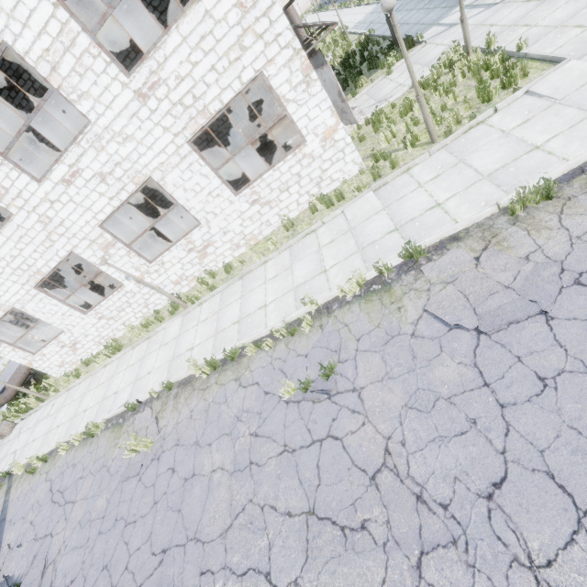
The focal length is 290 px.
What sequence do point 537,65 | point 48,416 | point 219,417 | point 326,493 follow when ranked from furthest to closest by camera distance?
point 48,416
point 537,65
point 219,417
point 326,493

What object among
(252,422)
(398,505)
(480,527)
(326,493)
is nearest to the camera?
(480,527)

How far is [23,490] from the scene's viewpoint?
1069 cm

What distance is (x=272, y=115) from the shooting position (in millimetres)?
16406

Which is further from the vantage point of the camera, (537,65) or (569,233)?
(537,65)

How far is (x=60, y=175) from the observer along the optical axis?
898cm

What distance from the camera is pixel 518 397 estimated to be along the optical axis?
12.3 feet

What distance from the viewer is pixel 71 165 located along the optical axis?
8805mm

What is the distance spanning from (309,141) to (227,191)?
3055mm

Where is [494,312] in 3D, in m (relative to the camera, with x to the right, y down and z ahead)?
(3.10, 0.29, 4.52)

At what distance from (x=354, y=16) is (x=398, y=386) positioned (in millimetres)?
34838

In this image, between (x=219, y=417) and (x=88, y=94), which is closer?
(x=219, y=417)

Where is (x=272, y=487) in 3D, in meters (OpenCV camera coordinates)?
(-0.35, 3.32, 5.03)

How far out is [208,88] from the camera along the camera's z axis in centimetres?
779

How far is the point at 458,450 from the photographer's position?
12.5ft

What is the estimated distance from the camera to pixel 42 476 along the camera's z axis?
10.4 meters

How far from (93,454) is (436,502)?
10.1 metres

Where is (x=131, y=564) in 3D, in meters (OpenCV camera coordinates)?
(-3.23, 5.41, 5.86)

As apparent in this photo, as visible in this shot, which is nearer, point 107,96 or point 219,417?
point 219,417

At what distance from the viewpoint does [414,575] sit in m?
3.38

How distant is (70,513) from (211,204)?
9897 mm

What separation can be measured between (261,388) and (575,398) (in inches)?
200

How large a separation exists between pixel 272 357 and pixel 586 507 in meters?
5.29
